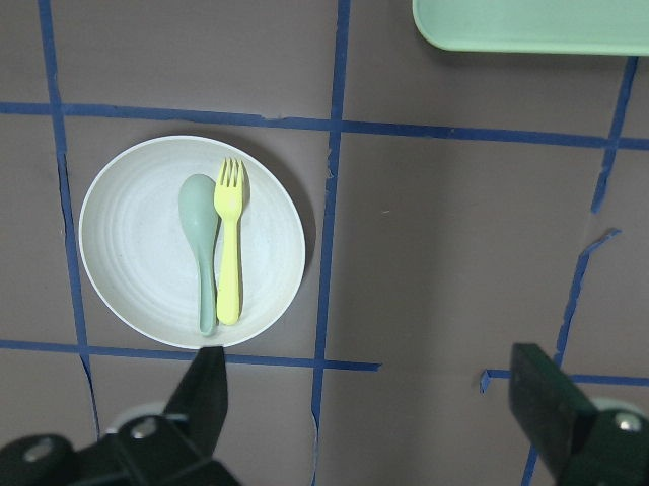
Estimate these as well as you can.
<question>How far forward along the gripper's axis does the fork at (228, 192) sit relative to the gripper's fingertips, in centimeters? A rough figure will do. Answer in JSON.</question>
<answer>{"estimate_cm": 25}</answer>
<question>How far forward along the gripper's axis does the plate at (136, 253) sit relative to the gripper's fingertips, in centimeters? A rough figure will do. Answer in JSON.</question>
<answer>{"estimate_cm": 27}</answer>
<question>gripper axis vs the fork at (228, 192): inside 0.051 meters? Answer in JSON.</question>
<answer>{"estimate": false}</answer>
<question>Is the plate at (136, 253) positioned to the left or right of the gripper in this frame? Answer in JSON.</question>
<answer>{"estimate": "left"}</answer>
